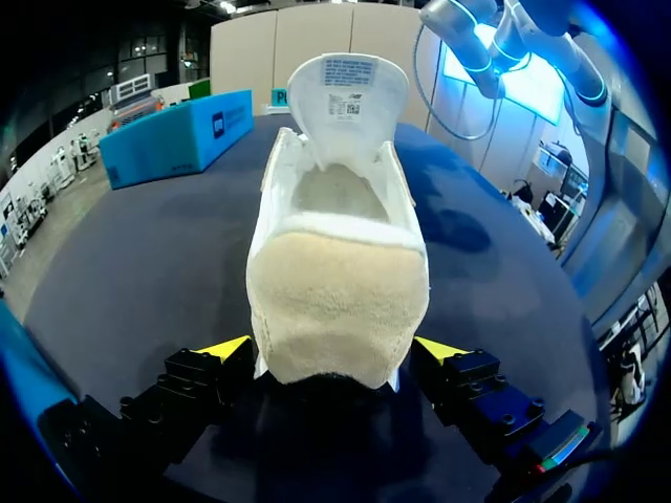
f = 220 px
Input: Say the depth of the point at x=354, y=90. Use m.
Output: The point at x=354, y=90 sits about 0.118 meters away.
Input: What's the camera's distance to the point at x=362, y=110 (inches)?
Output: 5.2 inches from the camera.
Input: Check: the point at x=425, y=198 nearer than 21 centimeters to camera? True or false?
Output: false
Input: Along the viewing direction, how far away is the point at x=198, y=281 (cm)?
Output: Roughly 17.7 centimeters.
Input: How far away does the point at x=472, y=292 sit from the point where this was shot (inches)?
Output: It's 7.4 inches away.
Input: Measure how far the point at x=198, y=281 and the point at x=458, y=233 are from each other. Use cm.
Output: Around 30.4 centimeters, point to point.
